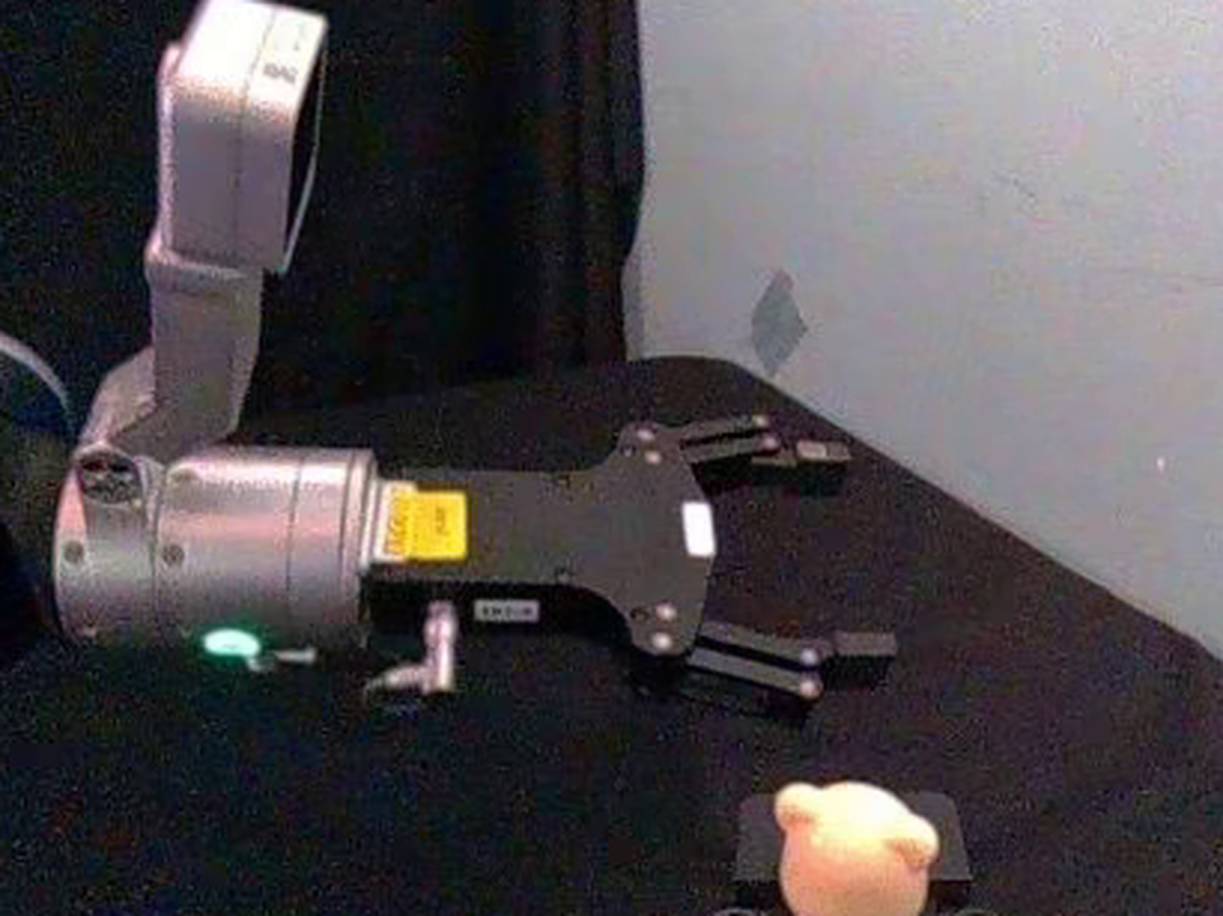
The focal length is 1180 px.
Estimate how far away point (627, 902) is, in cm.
39.1
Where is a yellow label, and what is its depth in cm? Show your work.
Position in the image: (425, 529)
Edges: (386, 525), (466, 525)
Size in the image = 466 - 386 = 80 px
Real size ~ 2.2 cm
Depth = focal length * real size / size in the image = 1180 * 2.2 / 80 = 32.5 cm
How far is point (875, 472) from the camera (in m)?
0.709
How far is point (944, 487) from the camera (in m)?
0.697
